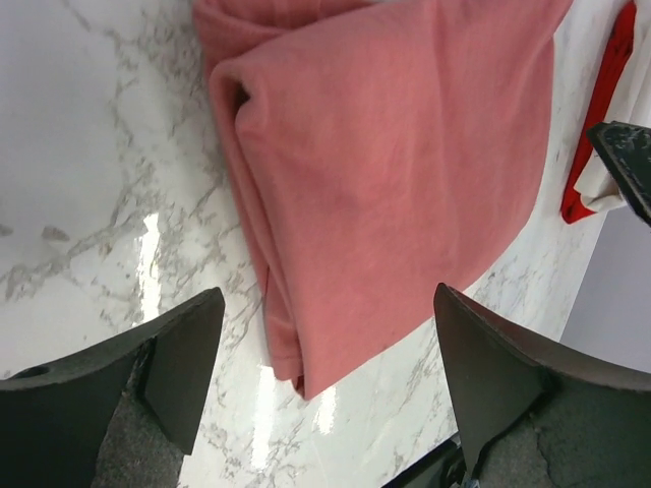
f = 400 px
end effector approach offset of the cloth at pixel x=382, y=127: 8.8 centimeters
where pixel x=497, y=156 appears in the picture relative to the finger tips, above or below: above
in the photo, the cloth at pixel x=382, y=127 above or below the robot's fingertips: above
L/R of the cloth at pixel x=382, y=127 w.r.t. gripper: right
